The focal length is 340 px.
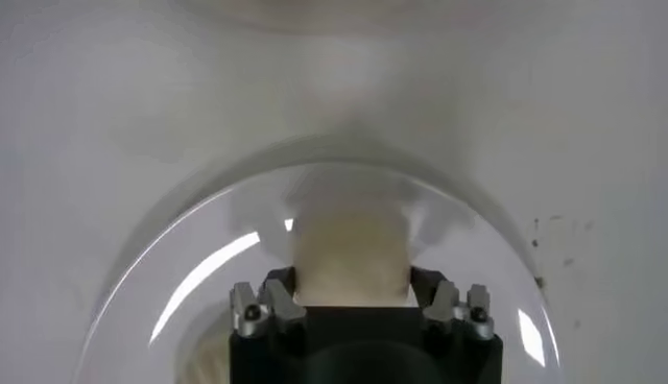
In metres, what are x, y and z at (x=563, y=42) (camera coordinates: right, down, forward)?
(0.175, -0.117, 0.263)

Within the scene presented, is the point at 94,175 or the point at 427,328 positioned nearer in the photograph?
the point at 427,328

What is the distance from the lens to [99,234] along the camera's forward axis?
0.223 metres

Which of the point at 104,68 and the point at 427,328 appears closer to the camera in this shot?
the point at 427,328

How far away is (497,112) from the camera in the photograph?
10.03 inches

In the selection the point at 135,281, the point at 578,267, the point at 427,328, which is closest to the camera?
the point at 427,328

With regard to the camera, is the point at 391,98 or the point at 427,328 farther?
the point at 391,98

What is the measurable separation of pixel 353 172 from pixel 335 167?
0.012 meters

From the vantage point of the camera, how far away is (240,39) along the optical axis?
236mm

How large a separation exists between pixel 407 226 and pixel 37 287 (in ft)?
0.801

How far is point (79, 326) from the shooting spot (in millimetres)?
219

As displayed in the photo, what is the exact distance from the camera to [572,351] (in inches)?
10.01

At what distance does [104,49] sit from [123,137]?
6.0 cm

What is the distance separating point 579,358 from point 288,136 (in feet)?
0.891

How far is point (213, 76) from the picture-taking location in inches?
9.19

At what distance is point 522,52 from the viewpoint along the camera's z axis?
0.259 metres

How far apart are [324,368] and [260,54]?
0.203m

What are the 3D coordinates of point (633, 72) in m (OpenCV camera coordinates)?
(0.233, -0.096, 0.268)

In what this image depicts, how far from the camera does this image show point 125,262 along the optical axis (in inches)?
8.81

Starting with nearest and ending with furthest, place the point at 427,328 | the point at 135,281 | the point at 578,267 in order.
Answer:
1. the point at 427,328
2. the point at 135,281
3. the point at 578,267

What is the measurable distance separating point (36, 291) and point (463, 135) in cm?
30.7

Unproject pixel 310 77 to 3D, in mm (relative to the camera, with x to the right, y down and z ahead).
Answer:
(-19, -81, 240)

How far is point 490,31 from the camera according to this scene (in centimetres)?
25.6
